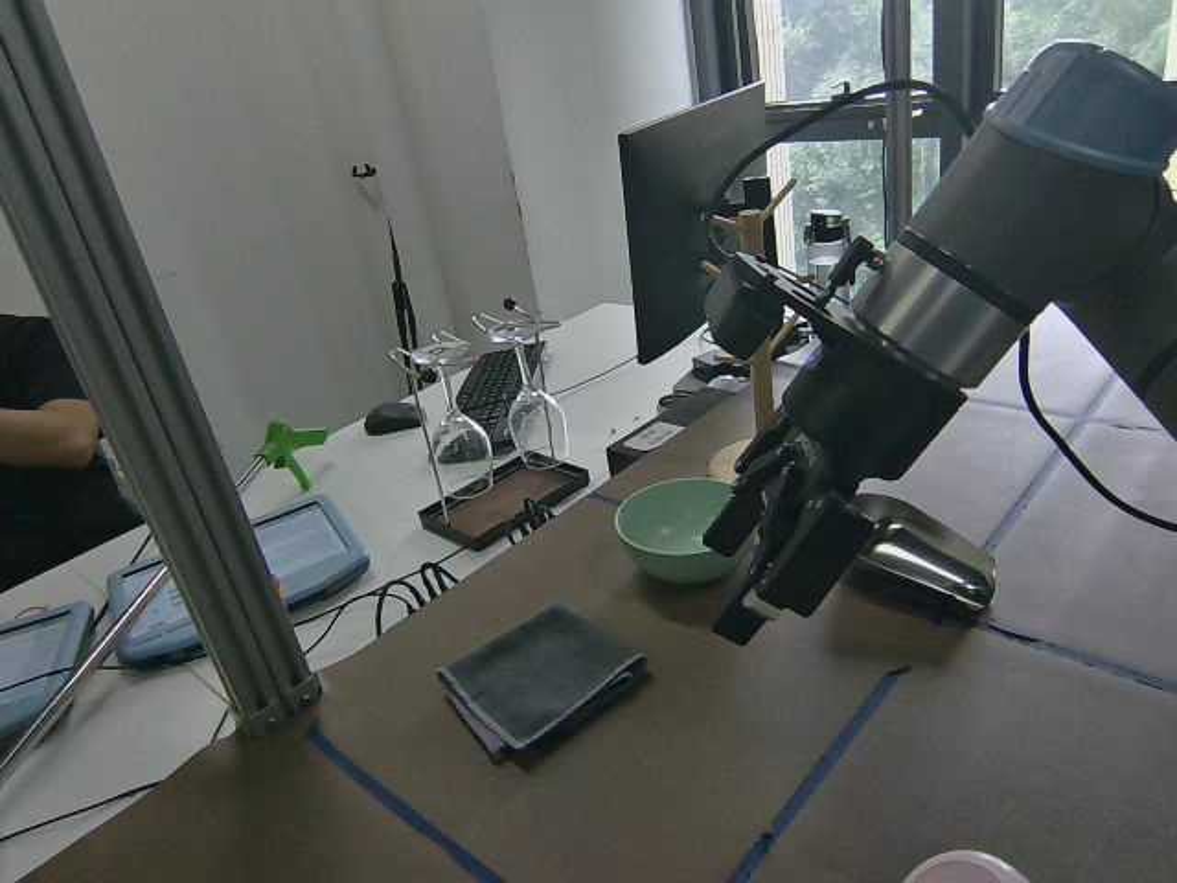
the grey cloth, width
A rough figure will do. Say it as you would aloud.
Fourteen centimetres
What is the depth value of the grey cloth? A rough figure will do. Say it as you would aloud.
Seventy centimetres
